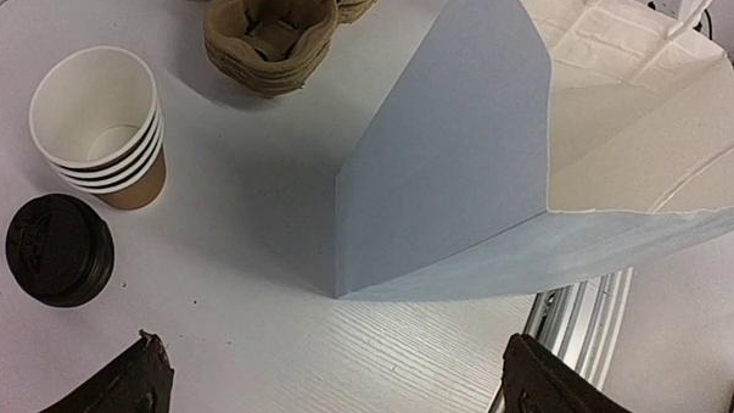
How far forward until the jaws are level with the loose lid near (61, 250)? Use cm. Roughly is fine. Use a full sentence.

For the fingertips to be even with the loose lid near (61, 250), the arm must advance 14 cm.

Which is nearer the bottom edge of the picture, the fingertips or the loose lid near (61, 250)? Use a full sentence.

The fingertips are closer to the bottom edge than the loose lid near (61, 250).

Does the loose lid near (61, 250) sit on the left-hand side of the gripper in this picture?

Yes.

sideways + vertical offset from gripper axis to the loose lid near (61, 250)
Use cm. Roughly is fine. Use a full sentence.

The in-plane displacement from the gripper axis to the loose lid near (61, 250) amounts to 21 cm to the left and 9 cm down.

